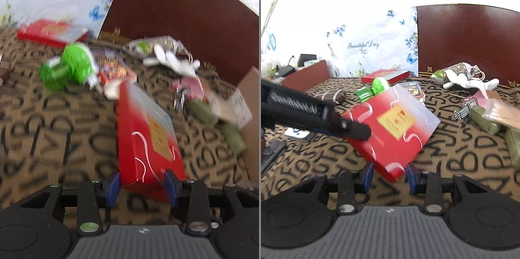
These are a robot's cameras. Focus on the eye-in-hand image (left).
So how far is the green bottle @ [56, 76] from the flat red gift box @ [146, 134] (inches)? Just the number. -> 6.0
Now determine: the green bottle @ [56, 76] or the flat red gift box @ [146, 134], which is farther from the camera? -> green bottle
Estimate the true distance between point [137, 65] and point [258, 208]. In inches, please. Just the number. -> 13.8
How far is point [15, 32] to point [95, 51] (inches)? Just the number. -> 8.5
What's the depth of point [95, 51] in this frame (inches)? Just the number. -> 12.7
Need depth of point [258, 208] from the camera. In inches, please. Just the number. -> 2.4
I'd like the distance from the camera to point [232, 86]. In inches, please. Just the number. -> 19.0
